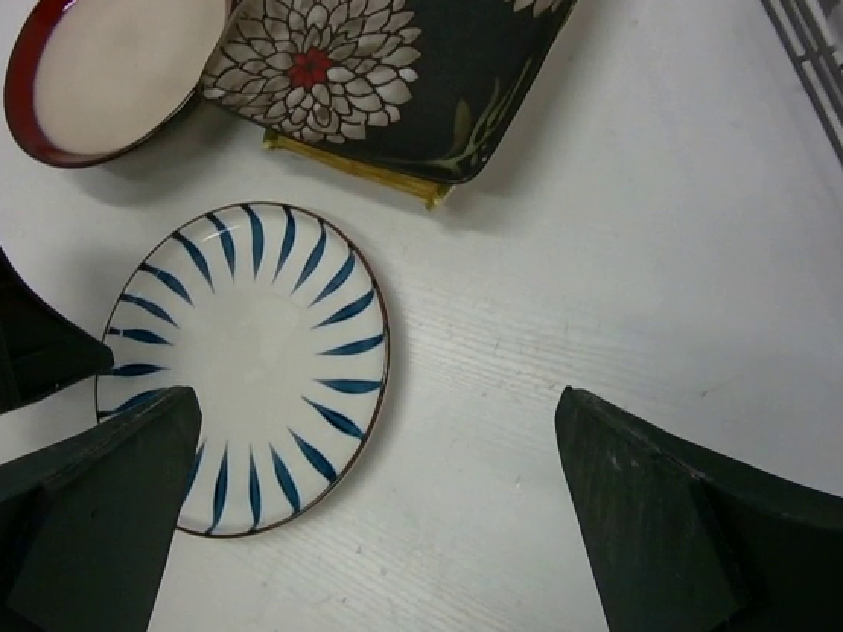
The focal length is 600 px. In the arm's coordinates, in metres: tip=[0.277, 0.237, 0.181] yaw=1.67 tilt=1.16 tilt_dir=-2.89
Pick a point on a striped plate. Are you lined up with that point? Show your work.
Striped plate: pixel (251, 367)
Going straight down, the gripper lands at: (493, 445)
Error right in the image ~ -0.144 m
Error up in the image ~ 0.050 m
Image right, in the arm's axes = (cos(yaw), sin(yaw)) = (cos(1.67), sin(1.67)) = (-0.099, 0.995)
Image up, in the arm's axes = (-sin(yaw), cos(yaw)) = (-0.995, -0.099)
Move = error right * image right + error up * image up = -0.144 * (-0.099, 0.995) + 0.050 * (-0.995, -0.099) = (-0.035, -0.148) m
New position = tip + move = (0.277, 0.237) + (-0.035, -0.148) = (0.242, 0.089) m
Length of the move = sqrt((-0.035)**2 + (-0.148)**2) = 0.152 m
Lined up (within 0.02 m)? 0.152 >= 0.02, so no
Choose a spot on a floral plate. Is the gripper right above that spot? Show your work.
Floral plate: pixel (394, 46)
Going straight down, the gripper lands at: (493, 445)
Error right in the image ~ -0.036 m
Error up in the image ~ 0.224 m
Image right, in the arm's axes = (cos(yaw), sin(yaw)) = (cos(1.67), sin(1.67)) = (-0.099, 0.995)
Image up, in the arm's axes = (-sin(yaw), cos(yaw)) = (-0.995, -0.099)
Move = error right * image right + error up * image up = -0.036 * (-0.099, 0.995) + 0.224 * (-0.995, -0.099) = (-0.219, -0.058) m
New position = tip + move = (0.277, 0.237) + (-0.219, -0.058) = (0.058, 0.179) m
Length of the move = sqrt((-0.219)**2 + (-0.058)**2) = 0.227 m
Lined up (within 0.02 m)? 0.227 >= 0.02, so no
